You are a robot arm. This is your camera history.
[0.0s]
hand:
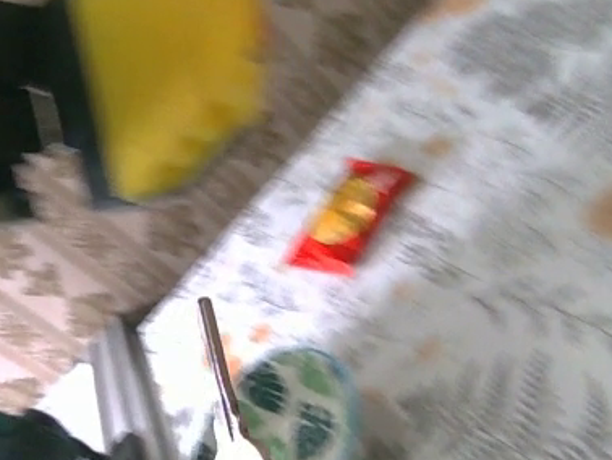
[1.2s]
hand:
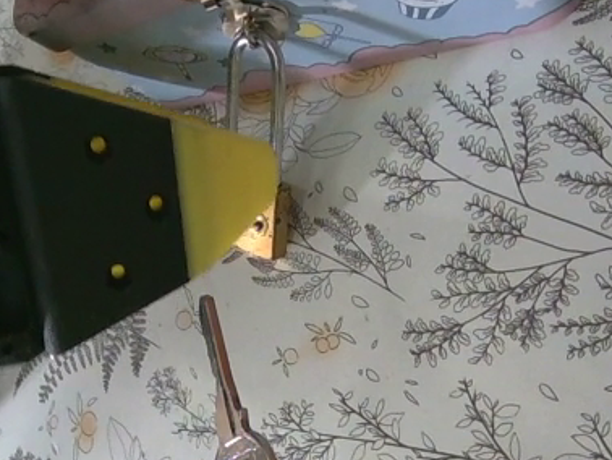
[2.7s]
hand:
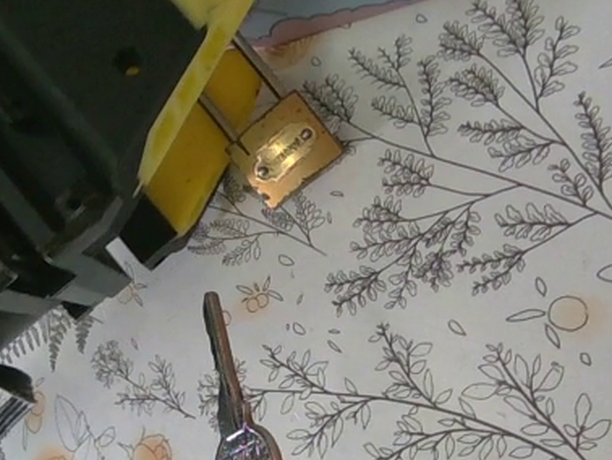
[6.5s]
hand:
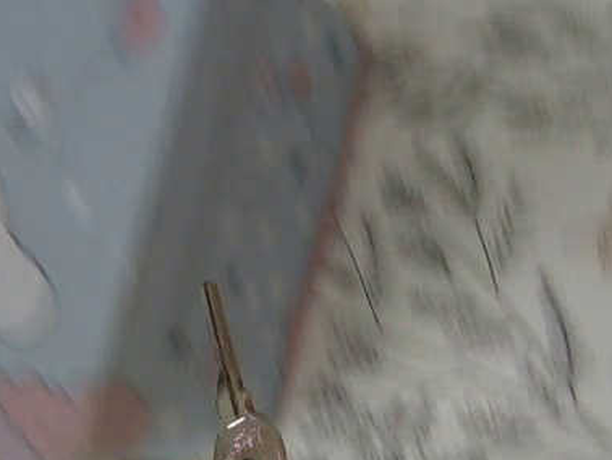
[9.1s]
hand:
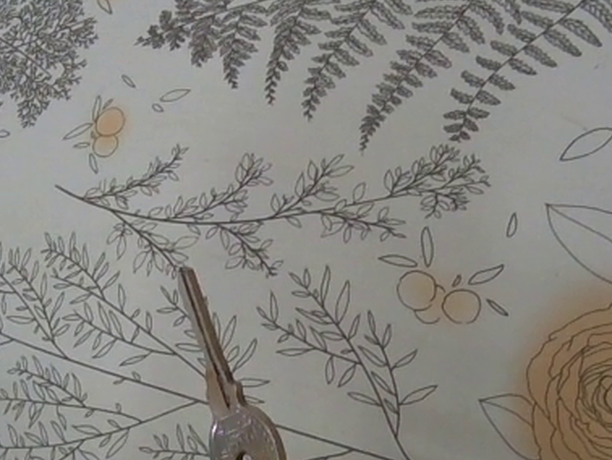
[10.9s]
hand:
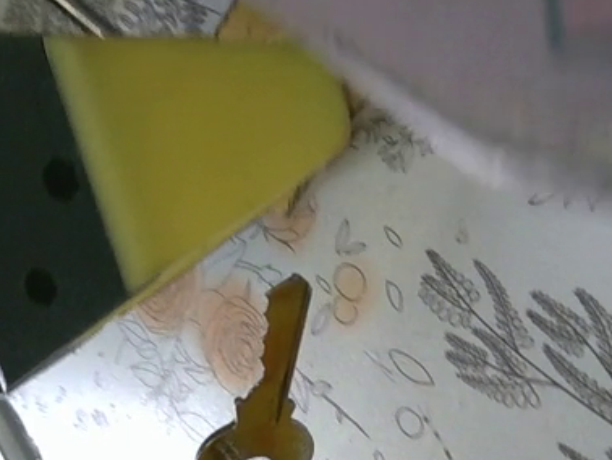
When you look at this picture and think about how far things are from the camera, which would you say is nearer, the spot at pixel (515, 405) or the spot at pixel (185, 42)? The spot at pixel (185, 42).
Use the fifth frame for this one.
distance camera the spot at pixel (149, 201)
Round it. 18 centimetres.
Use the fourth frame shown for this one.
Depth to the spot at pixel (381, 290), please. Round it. 17 centimetres.
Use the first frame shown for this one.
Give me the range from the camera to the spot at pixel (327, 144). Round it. 64 centimetres.
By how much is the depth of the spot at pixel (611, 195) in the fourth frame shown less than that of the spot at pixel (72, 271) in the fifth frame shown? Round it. 3 centimetres.
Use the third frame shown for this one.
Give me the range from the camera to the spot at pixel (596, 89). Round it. 18 centimetres.
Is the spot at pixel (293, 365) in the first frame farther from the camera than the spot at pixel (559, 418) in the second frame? Yes.
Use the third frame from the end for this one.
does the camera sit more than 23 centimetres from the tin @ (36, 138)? No.
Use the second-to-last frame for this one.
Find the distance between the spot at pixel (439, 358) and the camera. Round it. 14 centimetres.
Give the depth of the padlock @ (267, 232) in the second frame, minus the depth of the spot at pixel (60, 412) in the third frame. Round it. -4 centimetres.
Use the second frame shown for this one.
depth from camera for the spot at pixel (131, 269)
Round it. 13 centimetres.
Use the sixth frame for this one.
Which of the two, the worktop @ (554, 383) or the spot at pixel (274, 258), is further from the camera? The spot at pixel (274, 258).
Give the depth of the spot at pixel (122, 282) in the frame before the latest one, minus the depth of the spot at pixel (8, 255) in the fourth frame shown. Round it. 4 centimetres.
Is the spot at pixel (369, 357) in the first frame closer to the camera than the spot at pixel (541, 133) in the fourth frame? No.
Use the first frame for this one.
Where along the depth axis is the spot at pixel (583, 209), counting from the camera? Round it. 38 centimetres.
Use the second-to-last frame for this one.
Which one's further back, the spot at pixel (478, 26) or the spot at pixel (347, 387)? The spot at pixel (478, 26).
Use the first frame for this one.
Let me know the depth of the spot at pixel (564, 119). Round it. 44 centimetres.
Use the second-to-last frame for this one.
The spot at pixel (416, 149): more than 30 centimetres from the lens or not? No.
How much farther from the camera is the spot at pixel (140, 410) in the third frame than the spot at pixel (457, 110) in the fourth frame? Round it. 6 centimetres.
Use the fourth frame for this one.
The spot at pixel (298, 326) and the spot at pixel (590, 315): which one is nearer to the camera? The spot at pixel (590, 315).
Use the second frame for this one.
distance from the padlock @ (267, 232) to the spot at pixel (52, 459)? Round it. 15 centimetres.
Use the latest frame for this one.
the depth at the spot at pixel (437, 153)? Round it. 13 centimetres.
